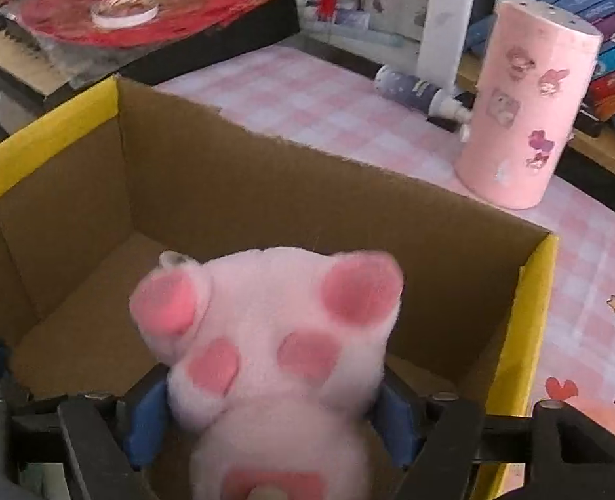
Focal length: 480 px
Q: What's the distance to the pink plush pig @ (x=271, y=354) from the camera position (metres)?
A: 0.116 metres.
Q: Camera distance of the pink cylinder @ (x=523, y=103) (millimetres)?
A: 329 millimetres.
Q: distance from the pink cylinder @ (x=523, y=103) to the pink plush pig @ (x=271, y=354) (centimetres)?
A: 30.4 centimetres.
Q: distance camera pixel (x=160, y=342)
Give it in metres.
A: 0.121 metres.
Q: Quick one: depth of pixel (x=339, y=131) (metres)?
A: 0.445 metres.
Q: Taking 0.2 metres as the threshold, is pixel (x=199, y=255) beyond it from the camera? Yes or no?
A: Yes.
